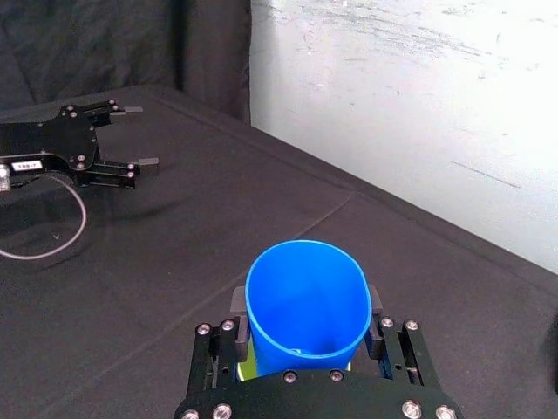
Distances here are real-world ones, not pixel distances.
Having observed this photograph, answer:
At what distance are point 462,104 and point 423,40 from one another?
0.135 m

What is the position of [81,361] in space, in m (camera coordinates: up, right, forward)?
(-0.115, -0.158, 0.267)

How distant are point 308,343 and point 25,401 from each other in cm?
20.7

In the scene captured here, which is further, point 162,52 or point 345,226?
point 162,52

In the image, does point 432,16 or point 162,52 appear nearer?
point 432,16

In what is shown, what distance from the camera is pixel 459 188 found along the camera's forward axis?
67.4 cm

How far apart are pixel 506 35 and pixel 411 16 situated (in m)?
0.165

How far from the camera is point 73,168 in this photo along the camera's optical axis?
304 mm

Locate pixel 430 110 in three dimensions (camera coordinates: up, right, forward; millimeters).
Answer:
(200, 282, 653)

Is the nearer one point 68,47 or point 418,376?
point 418,376

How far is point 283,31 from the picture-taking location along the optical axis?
0.833m

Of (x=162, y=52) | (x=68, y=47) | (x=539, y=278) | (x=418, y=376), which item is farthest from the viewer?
(x=162, y=52)

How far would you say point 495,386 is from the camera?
269mm

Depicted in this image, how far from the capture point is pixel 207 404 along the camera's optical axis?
0.114m

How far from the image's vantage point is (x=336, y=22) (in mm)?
722

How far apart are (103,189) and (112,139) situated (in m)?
0.154

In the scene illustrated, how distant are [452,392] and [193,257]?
263 mm

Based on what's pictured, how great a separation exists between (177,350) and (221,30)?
69.2 cm

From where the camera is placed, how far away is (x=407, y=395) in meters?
0.115

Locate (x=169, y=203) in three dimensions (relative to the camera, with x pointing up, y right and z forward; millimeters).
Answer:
(14, -143, 433)

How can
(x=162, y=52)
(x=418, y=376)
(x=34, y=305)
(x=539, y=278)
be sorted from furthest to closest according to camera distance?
1. (x=162, y=52)
2. (x=539, y=278)
3. (x=34, y=305)
4. (x=418, y=376)

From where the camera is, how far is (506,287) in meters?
0.351

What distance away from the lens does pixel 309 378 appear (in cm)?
12.2
